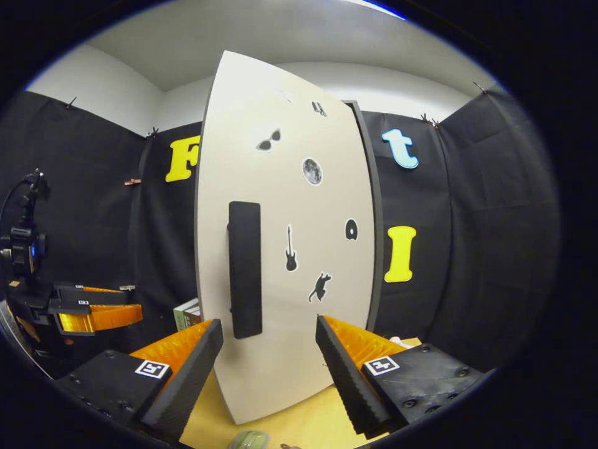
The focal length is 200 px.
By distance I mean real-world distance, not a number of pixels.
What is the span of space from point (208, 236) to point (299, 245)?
0.391 feet

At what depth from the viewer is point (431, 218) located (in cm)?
84.5

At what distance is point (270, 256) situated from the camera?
8.57 inches

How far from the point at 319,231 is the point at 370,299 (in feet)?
0.834

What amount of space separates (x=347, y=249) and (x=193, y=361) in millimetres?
296

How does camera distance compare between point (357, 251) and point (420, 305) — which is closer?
point (357, 251)

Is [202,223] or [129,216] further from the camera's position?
[129,216]

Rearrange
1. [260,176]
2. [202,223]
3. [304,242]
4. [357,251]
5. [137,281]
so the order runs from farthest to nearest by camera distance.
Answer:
[137,281] > [357,251] > [304,242] > [260,176] > [202,223]

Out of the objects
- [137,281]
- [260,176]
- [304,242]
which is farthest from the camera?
[137,281]

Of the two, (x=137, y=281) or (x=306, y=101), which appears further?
(x=137, y=281)

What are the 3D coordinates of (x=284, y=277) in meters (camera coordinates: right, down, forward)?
(-0.016, 0.072, 0.230)

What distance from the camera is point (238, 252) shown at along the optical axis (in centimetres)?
18.3

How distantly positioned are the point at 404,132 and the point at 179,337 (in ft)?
4.196

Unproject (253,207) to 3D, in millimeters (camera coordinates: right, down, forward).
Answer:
(-47, -20, 201)

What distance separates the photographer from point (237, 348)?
17.2 centimetres

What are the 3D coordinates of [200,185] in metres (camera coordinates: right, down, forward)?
(-0.090, -0.042, 0.165)

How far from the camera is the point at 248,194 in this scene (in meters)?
0.203

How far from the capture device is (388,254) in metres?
0.830

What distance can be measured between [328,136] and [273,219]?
0.724ft

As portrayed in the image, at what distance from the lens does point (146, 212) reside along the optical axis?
31.19 inches

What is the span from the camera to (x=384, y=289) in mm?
811

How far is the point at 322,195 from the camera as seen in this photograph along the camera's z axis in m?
0.293

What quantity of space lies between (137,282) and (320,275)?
1.009m
